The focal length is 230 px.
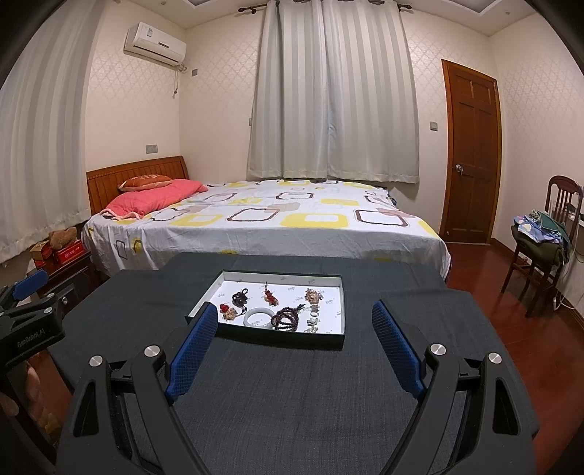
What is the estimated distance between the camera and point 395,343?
0.271 feet

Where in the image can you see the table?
(292, 402)

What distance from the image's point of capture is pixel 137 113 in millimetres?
1439

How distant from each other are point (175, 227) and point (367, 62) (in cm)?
213.2

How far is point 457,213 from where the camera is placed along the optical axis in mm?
1943

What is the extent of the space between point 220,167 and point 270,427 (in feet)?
7.838

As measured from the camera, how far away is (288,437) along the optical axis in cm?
22.0

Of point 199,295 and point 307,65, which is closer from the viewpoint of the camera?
point 199,295

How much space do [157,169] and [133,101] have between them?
781 mm

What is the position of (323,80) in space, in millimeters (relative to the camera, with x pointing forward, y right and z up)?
(1636, 255, 1512)

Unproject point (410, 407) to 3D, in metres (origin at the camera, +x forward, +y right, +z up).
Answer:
(0.238, 0.175, -0.246)

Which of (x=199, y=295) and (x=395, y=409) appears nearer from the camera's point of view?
(x=395, y=409)

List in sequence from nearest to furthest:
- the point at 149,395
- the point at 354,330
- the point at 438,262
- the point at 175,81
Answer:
the point at 149,395
the point at 354,330
the point at 438,262
the point at 175,81

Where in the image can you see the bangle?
[258, 317]

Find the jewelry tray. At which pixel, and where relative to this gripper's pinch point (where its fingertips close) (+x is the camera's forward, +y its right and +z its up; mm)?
[330, 341], offset (246, 63, -136)

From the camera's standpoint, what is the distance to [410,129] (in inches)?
66.91

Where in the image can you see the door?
[471,154]

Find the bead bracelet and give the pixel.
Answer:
(287,319)

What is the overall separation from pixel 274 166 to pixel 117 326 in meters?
1.954

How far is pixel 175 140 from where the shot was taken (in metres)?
2.072

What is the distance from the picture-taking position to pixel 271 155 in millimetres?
2035

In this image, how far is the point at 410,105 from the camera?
160.2 centimetres

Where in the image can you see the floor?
(511, 329)
